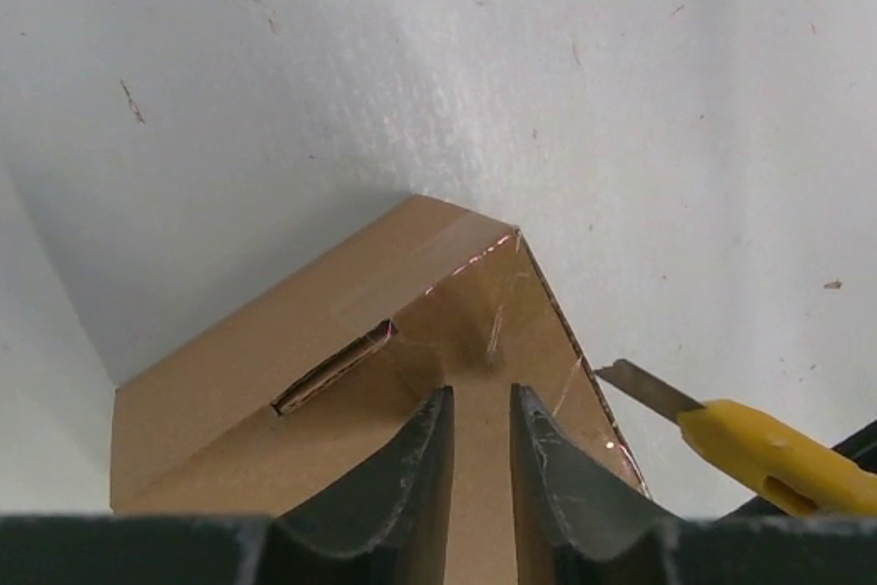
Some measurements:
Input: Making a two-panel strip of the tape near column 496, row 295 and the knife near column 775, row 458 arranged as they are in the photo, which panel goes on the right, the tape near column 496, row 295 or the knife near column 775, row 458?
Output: the knife
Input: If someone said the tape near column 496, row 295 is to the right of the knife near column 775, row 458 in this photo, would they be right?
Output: no
